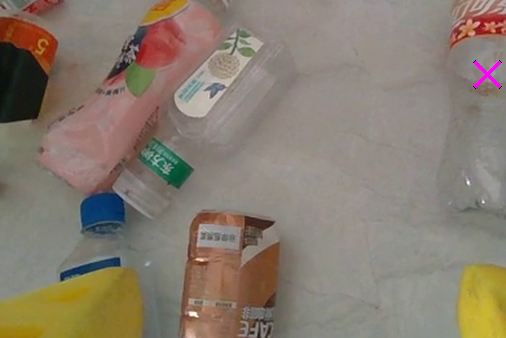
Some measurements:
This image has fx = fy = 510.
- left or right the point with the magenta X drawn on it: right
